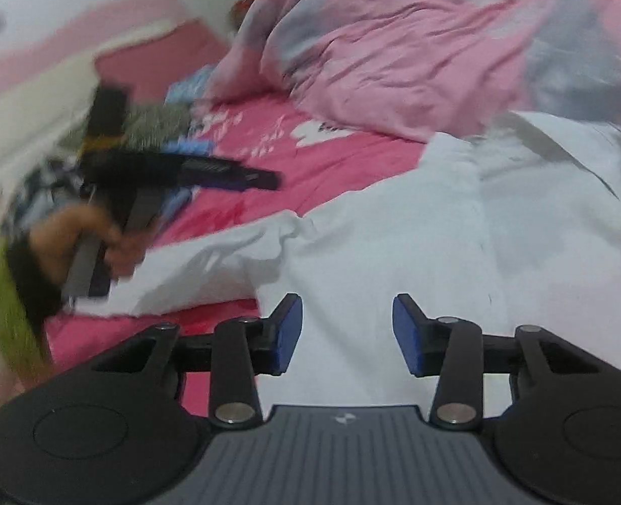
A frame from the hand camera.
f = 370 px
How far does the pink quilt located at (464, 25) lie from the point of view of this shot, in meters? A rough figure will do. I'd say 0.46 m.
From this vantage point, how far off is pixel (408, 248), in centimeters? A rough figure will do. 31 cm or so.
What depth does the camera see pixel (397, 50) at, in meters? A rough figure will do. It's 0.52 m away.
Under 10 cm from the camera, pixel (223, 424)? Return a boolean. True
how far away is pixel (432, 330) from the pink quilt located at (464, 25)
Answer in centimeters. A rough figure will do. 55 cm
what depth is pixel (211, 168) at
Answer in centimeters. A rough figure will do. Around 29 cm.
